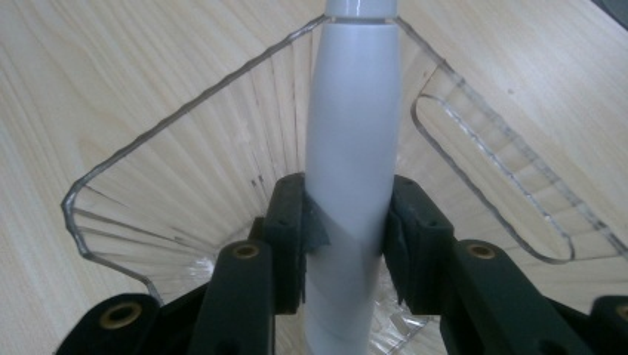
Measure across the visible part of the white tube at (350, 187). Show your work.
Real span ~ 2.3 cm
Edges: (305, 184), (389, 190)
Span in the image = sqrt((389 - 305)**2 + (190 - 184)**2) = 84 px
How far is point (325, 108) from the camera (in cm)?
8.2
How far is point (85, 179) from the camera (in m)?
0.177
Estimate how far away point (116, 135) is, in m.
0.185
